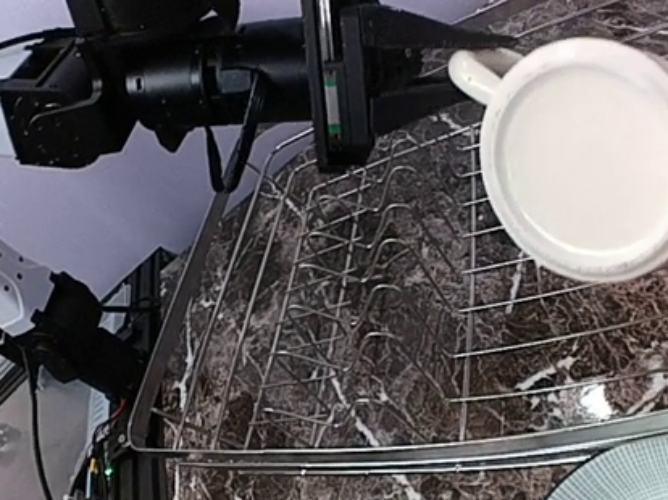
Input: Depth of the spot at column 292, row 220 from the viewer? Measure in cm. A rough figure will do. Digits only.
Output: 57
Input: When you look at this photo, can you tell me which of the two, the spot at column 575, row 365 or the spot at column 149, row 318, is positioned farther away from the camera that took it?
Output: spot at column 149, row 318
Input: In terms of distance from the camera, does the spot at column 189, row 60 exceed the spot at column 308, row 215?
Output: No.
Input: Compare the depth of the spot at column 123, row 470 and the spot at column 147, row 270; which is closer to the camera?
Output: spot at column 123, row 470
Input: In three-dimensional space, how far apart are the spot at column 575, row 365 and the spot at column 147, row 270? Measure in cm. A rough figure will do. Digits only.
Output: 58
